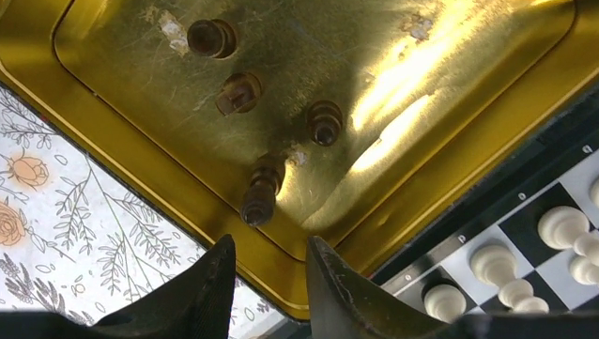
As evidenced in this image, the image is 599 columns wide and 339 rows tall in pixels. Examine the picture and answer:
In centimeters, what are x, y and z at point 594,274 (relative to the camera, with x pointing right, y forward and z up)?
(13.4, 19.0, -4.8)

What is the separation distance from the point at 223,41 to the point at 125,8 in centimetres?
5.8

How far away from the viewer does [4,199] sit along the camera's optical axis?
0.687 ft

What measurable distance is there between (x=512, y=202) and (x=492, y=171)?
0.05 m

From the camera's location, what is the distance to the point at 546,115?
0.478 feet

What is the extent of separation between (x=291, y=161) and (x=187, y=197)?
0.05 m

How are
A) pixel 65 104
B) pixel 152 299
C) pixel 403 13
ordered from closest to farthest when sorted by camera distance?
pixel 152 299, pixel 65 104, pixel 403 13

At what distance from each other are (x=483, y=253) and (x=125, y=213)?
181mm

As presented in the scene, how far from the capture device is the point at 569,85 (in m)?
0.15

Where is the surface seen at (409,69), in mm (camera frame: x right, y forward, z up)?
(48, 184, 44)

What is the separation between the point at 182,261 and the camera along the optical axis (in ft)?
0.72

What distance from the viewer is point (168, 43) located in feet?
0.60

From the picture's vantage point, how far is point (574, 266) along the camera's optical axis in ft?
0.64

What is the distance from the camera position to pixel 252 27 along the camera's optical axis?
18.0cm

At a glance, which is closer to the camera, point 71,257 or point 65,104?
point 65,104

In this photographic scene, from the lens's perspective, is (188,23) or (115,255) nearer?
(188,23)

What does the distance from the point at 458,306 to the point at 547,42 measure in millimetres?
123

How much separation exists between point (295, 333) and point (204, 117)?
4.88 inches

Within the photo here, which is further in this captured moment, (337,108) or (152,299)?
(337,108)

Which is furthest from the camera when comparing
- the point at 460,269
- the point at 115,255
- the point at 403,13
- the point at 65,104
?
the point at 115,255

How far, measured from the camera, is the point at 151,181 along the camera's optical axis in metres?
0.16

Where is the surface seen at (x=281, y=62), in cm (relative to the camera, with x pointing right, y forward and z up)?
(-0.9, 18.4, 4.8)

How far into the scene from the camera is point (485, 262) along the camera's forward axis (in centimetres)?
19.1
